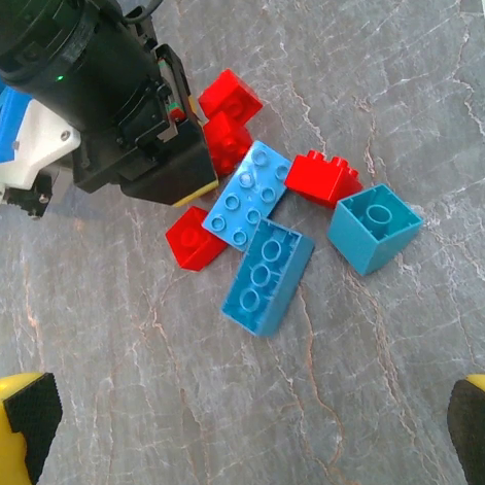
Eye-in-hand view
### Looking at the picture, what's the actual width of the blue cube at (372, 226), in cm?
4.1 centimetres or so.

